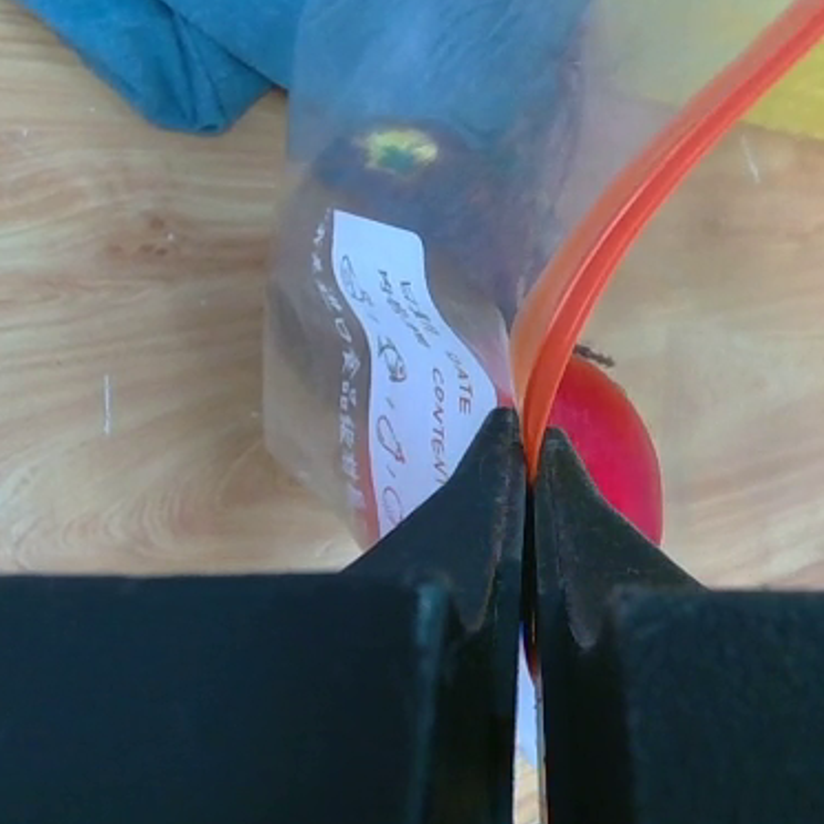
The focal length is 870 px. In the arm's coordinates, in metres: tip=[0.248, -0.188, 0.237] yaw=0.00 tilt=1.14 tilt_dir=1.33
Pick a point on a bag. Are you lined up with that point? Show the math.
Bag: pixel (791, 328)
Spot straight below the gripper: (282, 478)
Error right in the image ≈ 0.269 m
Error up in the image ≈ 0.092 m
Image right, in the arm's axes = (cos(yaw), sin(yaw)) = (cos(0.00), sin(0.00)) = (1.000, 0.000)
Image up, in the arm's axes = (-sin(yaw), cos(yaw)) = (0.000, 1.000)
Move = error right · image right + error up · image up = 0.269 · (1.000, 0.000) + 0.092 · (0.000, 1.000) = (0.269, 0.092) m
Target = tip + move = (0.248, -0.188) + (0.269, 0.092) = (0.517, -0.096) m
Length of the move = √(0.269² + 0.092²) = 0.284 m
Lined up (within 0.02 m)? 0.284 ≥ 0.02, so no
